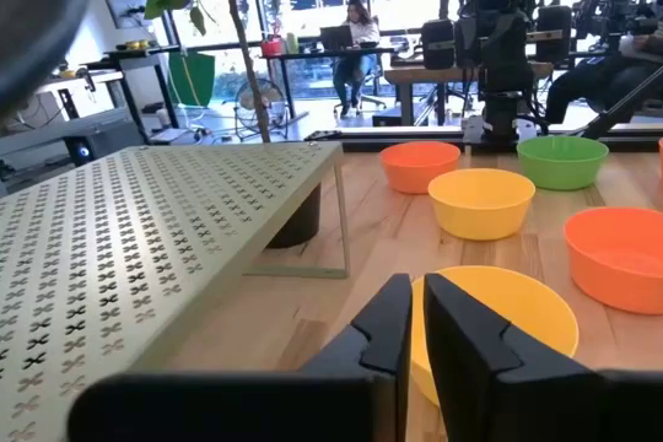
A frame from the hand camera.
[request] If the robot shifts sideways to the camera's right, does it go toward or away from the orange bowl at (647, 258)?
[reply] Toward
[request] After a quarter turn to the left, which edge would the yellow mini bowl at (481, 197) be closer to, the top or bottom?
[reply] Top
